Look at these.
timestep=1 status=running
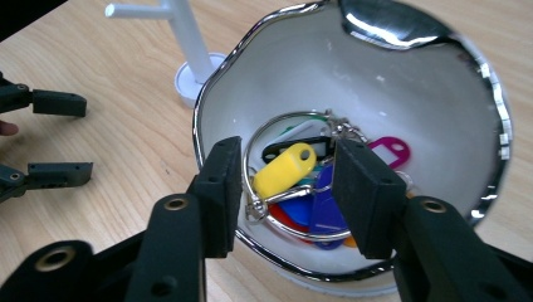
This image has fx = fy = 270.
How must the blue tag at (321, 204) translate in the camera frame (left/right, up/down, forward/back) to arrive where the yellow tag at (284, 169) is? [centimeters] left: 1.9 centimetres, up: 1.8 centimetres, forward: 1.2 centimetres
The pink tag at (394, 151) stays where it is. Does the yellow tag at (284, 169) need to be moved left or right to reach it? right
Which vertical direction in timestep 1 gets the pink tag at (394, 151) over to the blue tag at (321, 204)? down
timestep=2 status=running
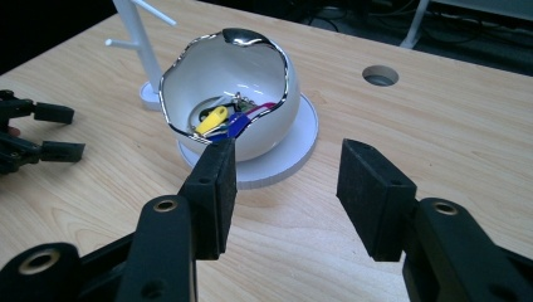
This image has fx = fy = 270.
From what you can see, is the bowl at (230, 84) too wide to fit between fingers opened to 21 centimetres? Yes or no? no
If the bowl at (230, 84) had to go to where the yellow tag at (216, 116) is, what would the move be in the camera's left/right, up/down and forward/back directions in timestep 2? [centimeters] left: 1.1 centimetres, down: 4.1 centimetres, back: 3.0 centimetres
